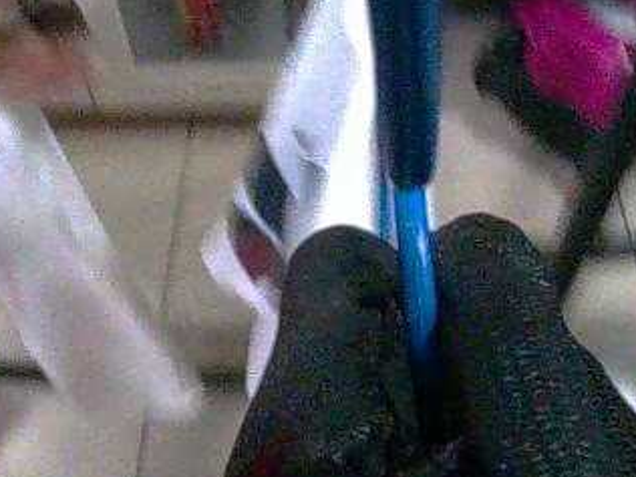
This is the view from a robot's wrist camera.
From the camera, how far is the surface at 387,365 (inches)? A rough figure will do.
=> 3
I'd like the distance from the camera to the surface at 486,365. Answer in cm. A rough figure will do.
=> 7
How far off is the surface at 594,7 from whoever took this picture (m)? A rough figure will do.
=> 0.93
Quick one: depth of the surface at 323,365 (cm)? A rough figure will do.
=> 7
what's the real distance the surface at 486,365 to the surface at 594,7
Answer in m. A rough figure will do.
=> 0.95
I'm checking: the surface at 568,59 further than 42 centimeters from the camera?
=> yes
